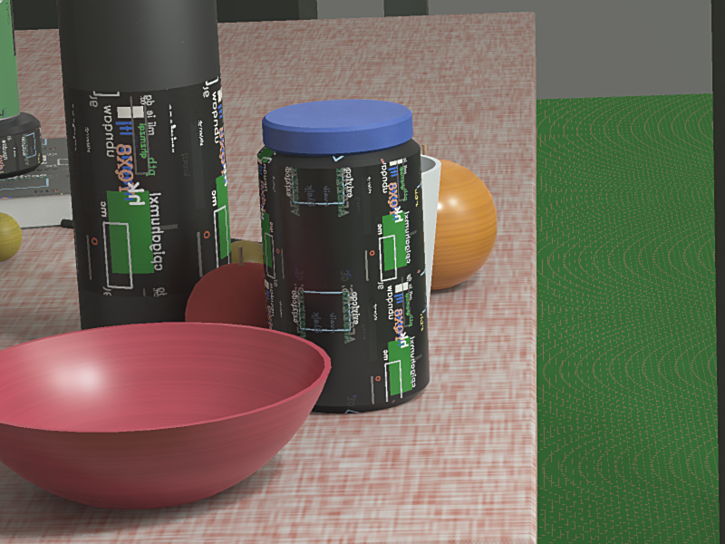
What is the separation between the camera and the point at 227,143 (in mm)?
2129

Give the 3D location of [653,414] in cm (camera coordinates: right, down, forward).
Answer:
(39.5, 19.4, 376.3)

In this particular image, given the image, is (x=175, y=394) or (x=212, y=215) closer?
(x=175, y=394)

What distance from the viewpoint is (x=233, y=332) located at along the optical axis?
1411mm

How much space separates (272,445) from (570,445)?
2.379m

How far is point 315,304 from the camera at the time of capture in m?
1.422

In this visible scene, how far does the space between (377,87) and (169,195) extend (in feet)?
2.693

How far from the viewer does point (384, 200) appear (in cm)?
141.3

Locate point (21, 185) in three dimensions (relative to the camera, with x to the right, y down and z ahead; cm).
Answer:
(-23.5, -6.0, 190.8)

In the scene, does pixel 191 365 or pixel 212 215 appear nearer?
pixel 191 365

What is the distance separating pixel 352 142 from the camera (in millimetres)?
1403

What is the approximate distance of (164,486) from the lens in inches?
50.35

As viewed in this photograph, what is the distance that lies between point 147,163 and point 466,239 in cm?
22.2

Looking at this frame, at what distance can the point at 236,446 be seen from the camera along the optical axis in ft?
4.181

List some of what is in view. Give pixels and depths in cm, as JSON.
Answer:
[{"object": "jar", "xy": [347, 246], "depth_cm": 141.2}]

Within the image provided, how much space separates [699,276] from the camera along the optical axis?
14.632 feet

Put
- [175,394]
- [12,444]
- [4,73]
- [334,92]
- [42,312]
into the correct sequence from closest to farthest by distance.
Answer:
[12,444], [175,394], [42,312], [4,73], [334,92]

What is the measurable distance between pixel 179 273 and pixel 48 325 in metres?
0.136
